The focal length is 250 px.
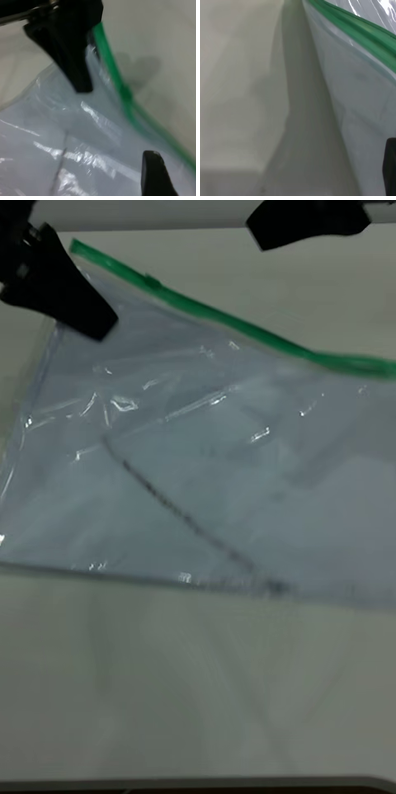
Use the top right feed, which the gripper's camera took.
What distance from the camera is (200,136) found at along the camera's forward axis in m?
0.20

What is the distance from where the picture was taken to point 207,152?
0.663 feet

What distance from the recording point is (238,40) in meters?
0.24

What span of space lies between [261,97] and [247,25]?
0.250ft

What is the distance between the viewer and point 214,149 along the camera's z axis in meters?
0.20

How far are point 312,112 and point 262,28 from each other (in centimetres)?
9.9

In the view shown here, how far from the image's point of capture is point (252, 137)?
21.6 centimetres

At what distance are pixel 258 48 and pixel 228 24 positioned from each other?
0.115ft

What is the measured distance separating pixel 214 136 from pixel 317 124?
9.5cm

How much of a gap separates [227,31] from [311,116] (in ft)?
0.37

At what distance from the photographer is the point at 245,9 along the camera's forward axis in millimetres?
259

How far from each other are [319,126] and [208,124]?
4.00 inches

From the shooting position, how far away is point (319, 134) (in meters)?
0.24

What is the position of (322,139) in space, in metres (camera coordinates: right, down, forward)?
(0.024, 0.040, 0.243)

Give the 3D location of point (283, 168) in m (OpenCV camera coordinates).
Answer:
(-0.013, 0.061, 0.220)

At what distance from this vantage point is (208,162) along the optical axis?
0.20 meters

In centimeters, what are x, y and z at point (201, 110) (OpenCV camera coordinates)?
(-7.9, 1.0, 21.2)

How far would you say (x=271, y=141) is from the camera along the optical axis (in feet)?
0.73
